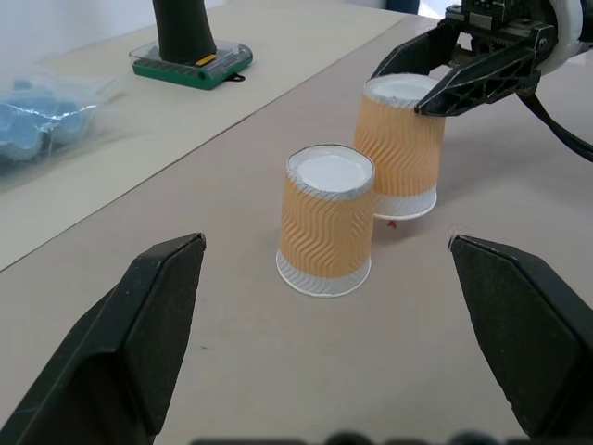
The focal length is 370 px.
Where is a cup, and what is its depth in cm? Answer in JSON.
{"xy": [328, 206], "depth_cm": 21.3}
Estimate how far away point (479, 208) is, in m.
0.315
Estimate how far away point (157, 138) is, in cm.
39.9
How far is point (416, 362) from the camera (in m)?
0.218
